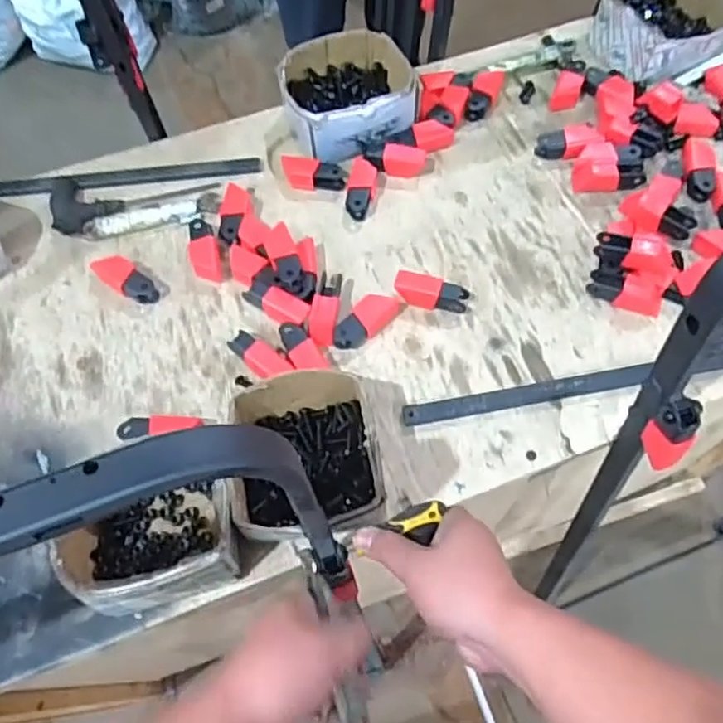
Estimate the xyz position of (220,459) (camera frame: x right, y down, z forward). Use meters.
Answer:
(-0.083, 0.058, 0.375)

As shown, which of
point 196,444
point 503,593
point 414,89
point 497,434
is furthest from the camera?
point 414,89

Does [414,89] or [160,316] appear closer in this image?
[160,316]

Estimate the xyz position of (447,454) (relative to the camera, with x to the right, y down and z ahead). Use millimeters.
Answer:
(91, 99, 676)

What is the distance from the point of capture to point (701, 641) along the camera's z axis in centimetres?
129.5

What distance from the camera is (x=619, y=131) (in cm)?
87.7

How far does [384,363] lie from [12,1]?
2.148 meters

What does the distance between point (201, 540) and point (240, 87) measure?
214.7 cm

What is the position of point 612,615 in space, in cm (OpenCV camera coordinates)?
(52.3, 53.0, 132.2)

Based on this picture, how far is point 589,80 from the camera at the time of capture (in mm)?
937

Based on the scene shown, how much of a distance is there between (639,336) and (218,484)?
1.657 feet

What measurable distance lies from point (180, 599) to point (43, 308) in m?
0.399

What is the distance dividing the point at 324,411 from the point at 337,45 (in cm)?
55.2

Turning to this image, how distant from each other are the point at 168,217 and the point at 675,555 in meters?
1.238

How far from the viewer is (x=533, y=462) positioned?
2.184ft

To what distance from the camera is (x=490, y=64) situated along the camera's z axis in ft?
3.203

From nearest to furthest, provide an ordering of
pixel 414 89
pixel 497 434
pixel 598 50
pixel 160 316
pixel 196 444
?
pixel 196 444
pixel 497 434
pixel 160 316
pixel 414 89
pixel 598 50

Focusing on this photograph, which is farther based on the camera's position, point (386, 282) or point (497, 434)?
point (386, 282)

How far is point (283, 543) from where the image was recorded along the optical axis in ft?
2.091

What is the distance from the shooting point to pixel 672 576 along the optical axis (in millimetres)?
1337

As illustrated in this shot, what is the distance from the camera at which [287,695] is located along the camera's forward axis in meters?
0.381

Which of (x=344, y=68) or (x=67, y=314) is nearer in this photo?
(x=67, y=314)

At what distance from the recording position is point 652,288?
744 millimetres
